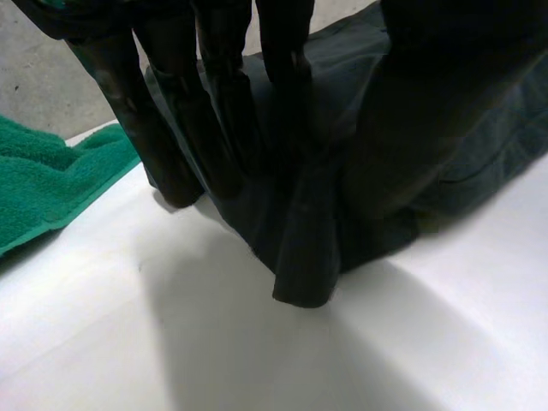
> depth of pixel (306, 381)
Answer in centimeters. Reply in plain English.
Pixel (306, 381) sits 10.4 centimeters from the camera.
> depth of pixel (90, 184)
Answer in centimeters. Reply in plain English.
Pixel (90, 184) sits 28.7 centimeters from the camera.
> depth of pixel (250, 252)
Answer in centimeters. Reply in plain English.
Pixel (250, 252) sits 16.1 centimeters from the camera.
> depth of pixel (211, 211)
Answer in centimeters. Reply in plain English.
Pixel (211, 211) sits 20.2 centimeters from the camera.
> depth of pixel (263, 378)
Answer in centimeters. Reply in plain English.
Pixel (263, 378) sits 10.9 centimeters from the camera.
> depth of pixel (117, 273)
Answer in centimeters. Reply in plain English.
Pixel (117, 273) sits 18.0 centimeters from the camera.
